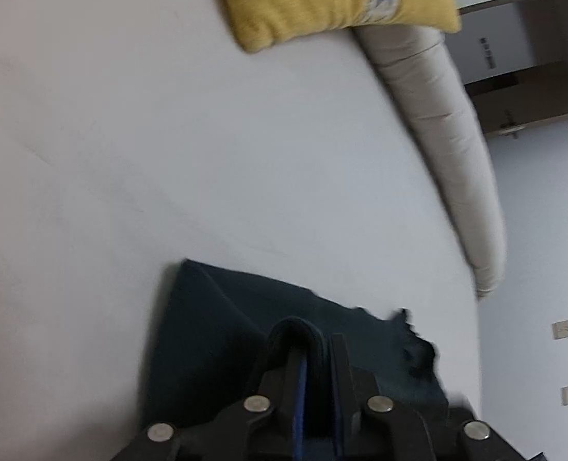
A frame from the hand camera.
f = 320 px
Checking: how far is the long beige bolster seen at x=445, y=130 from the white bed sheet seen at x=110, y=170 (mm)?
576
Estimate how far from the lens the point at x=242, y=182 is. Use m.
0.174
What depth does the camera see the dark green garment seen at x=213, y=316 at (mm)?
126
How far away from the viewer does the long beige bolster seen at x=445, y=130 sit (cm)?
51.7
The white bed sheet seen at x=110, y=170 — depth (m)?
0.112
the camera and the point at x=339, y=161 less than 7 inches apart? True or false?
false
